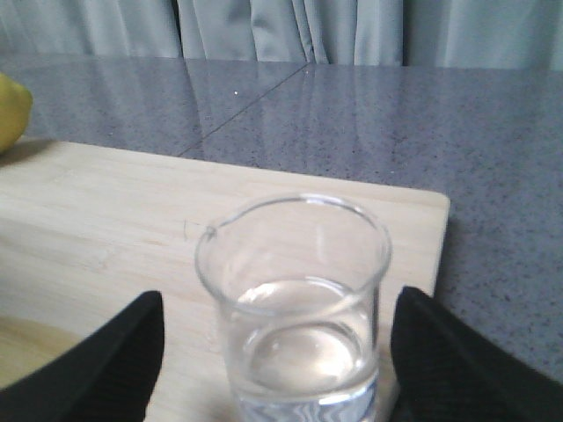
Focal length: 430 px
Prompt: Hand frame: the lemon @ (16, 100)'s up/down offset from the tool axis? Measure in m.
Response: 0.030m up

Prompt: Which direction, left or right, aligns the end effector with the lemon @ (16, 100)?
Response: left

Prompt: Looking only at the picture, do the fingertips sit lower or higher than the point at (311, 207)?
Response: lower

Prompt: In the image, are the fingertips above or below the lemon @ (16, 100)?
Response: below

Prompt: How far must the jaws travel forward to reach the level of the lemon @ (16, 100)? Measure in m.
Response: 0.219m

